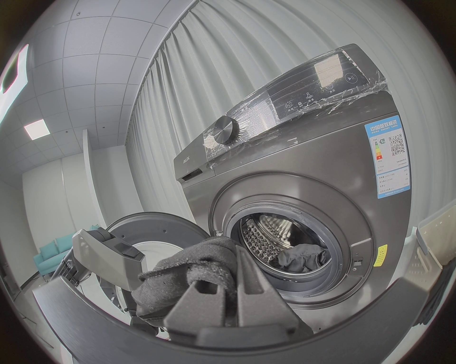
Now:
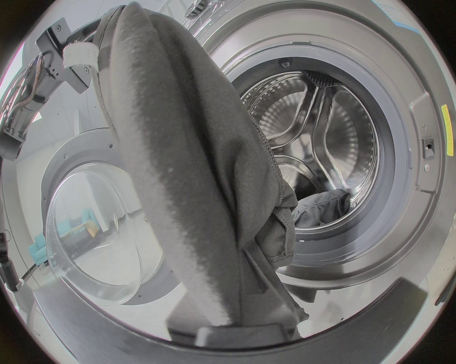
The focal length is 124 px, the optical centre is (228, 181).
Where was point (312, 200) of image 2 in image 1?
[300, 252]
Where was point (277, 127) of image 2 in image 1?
hidden
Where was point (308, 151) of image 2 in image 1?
hidden
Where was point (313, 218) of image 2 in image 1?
[299, 265]
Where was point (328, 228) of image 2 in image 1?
[305, 276]
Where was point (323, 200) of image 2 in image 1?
[307, 253]
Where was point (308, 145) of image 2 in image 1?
hidden
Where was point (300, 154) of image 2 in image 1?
hidden
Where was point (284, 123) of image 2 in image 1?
hidden
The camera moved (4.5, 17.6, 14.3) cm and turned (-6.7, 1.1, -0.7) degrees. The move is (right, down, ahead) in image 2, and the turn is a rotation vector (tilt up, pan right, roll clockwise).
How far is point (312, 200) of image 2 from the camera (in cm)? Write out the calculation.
Same point in image 1: (300, 252)
Lens distortion: too large to triangulate
Depth ≈ 28.6 cm
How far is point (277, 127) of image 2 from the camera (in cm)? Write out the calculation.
Same point in image 1: hidden, so can't triangulate
Depth ≈ 38.5 cm
